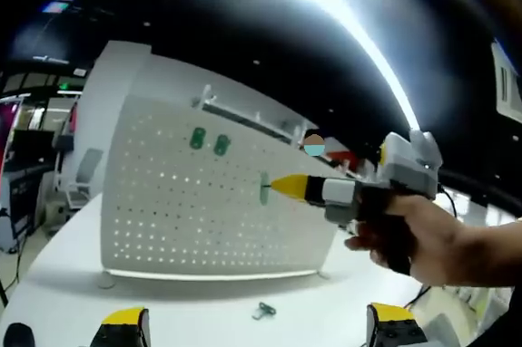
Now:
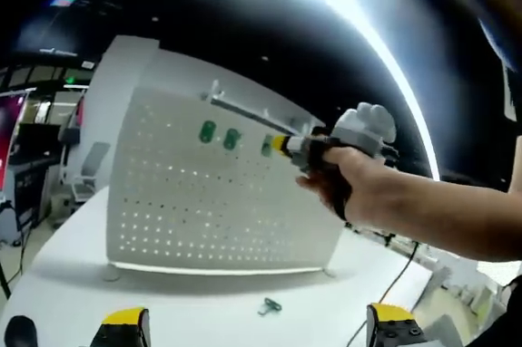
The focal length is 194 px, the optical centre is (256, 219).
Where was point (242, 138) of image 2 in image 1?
[233, 143]
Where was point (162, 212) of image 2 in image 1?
[154, 219]
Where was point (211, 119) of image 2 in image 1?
[202, 125]
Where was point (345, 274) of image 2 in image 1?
[339, 277]
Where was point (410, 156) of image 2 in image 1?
hidden
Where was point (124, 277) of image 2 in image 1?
[119, 284]
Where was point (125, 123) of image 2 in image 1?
[117, 131]
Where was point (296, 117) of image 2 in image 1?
[288, 120]
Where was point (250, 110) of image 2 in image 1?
[242, 115]
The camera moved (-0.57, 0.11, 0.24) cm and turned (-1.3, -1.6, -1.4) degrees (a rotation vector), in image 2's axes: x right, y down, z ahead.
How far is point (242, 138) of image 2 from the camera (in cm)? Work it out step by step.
In image 1: (233, 143)
Lens distortion: too large to triangulate
Depth by eye ≈ 37.9 cm
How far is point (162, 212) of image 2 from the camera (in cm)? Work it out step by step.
In image 1: (154, 219)
Lens distortion: too large to triangulate
Depth by eye ≈ 35.2 cm
